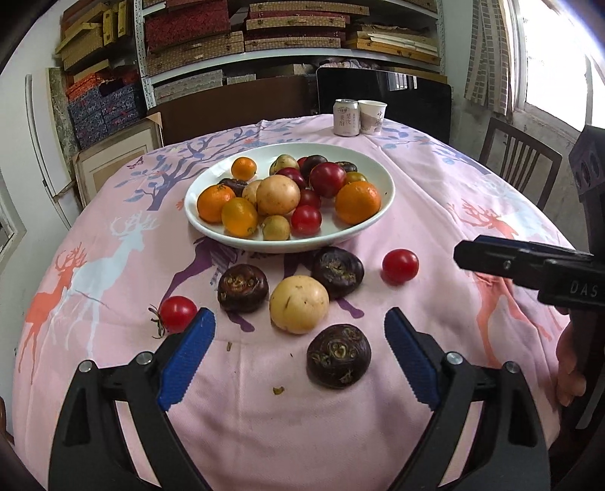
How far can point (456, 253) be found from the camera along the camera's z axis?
123 millimetres

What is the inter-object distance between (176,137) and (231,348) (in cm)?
126.3

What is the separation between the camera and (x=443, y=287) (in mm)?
177

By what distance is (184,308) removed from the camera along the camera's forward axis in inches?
6.21

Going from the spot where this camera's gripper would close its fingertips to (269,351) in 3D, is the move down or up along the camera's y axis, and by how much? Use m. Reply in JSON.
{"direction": "down", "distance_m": 0.038}

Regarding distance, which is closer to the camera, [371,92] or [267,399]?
[267,399]

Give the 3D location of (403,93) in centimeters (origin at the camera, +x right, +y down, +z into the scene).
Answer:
(62.4, -92.6, 105.9)

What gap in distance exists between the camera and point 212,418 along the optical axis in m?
0.113

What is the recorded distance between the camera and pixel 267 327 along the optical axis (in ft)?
0.550

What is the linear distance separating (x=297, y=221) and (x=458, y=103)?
172.9cm

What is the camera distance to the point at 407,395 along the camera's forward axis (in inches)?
4.58

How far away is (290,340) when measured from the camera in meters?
0.158

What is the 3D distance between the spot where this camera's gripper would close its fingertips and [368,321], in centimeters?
6.6

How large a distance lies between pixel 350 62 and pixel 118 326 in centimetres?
154.0

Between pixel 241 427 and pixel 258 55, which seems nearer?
pixel 241 427

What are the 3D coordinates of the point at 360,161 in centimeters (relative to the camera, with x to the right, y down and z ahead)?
(9.0, -12.8, 31.6)

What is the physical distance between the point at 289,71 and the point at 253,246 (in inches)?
51.04

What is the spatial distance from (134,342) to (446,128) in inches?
71.70

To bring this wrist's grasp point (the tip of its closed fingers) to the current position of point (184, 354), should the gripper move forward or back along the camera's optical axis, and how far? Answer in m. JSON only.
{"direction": "back", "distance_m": 0.052}

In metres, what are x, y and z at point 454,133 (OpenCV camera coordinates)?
(1.122, -0.835, 1.253)

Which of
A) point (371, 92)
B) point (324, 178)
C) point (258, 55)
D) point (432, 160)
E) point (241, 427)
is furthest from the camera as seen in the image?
point (371, 92)

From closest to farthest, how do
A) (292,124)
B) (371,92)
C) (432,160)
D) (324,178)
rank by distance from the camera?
1. (324,178)
2. (432,160)
3. (292,124)
4. (371,92)

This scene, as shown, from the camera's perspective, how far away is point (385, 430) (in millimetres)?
102

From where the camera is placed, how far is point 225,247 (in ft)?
0.757

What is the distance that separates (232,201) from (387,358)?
7.64 inches

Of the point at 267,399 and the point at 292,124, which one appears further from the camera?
the point at 292,124

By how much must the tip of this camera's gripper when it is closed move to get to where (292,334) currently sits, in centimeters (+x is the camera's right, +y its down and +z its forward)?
(-0.4, 2.8, 3.1)
